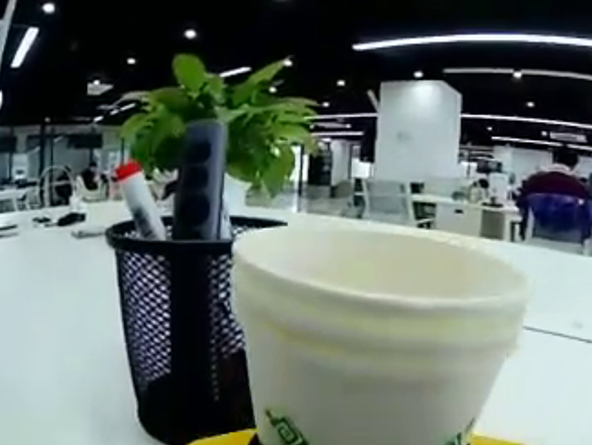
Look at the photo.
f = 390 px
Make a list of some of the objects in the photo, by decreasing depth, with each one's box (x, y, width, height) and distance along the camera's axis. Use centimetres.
- white office chair: [362, 179, 72, 49]; 332.7 cm
- green potted plant: [120, 55, 195, 146]; 62.2 cm
- black remote control: [173, 120, 53, 121]; 17.9 cm

